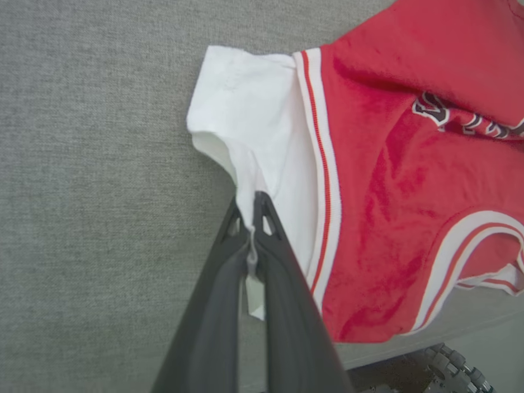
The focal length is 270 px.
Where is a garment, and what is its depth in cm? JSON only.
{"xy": [404, 175], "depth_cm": 17.1}
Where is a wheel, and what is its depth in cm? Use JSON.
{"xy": [449, 365], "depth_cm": 39.9}
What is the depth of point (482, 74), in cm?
19.2
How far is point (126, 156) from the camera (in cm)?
12.9
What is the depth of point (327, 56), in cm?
15.5
